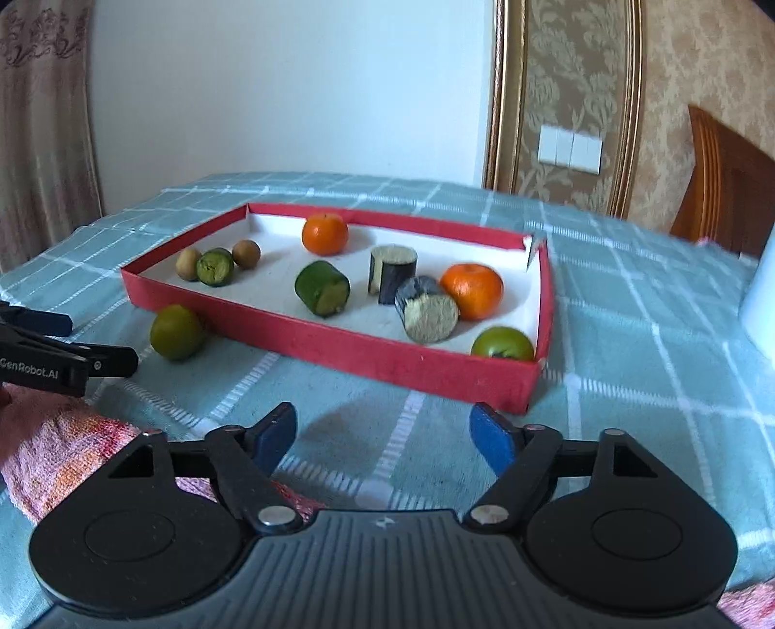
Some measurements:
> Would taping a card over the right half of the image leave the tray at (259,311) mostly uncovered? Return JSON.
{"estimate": "yes"}
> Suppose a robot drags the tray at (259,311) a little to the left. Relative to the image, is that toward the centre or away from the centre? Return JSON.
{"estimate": "away from the centre"}
